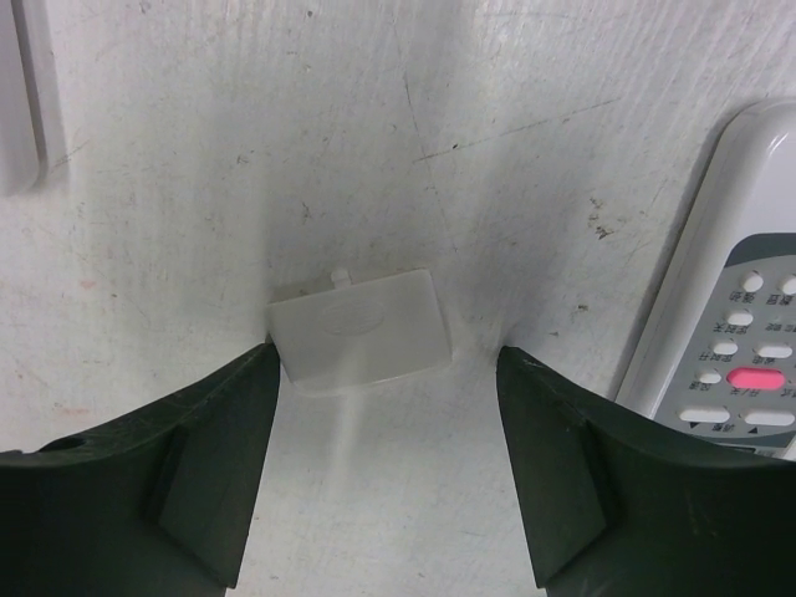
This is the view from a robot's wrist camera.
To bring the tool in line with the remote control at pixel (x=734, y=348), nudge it right.
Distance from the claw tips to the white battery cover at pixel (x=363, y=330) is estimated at 1.2 centimetres.
